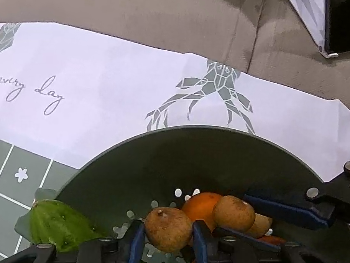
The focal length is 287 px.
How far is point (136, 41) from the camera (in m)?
0.299
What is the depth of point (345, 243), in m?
0.148
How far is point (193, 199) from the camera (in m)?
0.201
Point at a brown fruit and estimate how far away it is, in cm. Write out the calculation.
Location: (168, 229)
Edge pixels: (165, 252), (170, 207)
Size in pixels = sqrt((170 - 165)^2 + (252 - 207)^2) = 45 px
Real size ≈ 2.4 cm
Depth = focal length * real size / size in pixels = 287 * 2.4 / 45 = 15.3 cm
